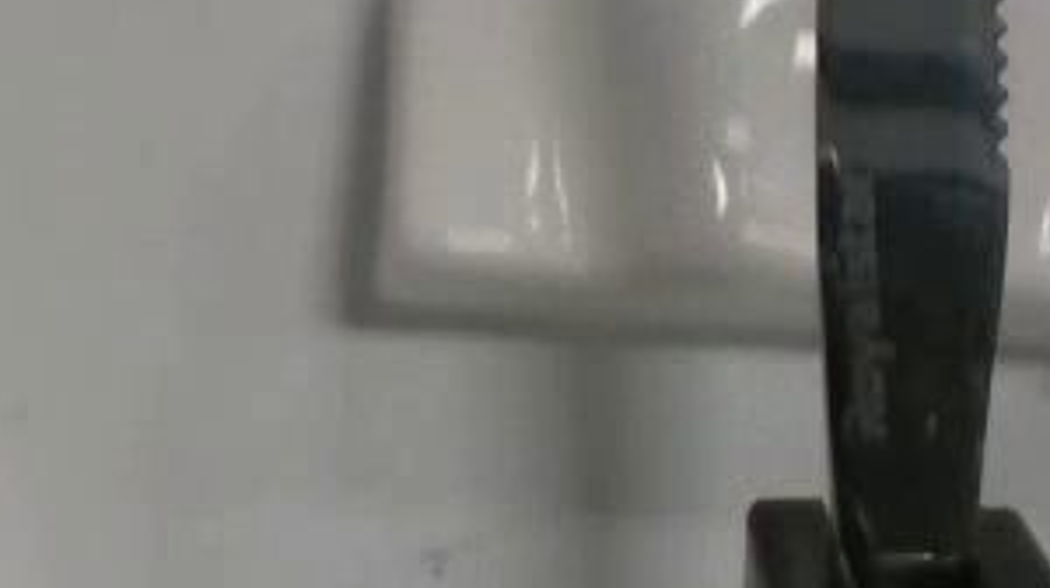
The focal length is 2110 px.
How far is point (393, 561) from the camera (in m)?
0.23
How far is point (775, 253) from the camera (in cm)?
22.6
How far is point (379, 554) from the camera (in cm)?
23.2
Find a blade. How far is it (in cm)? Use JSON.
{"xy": [911, 176], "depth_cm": 17.0}
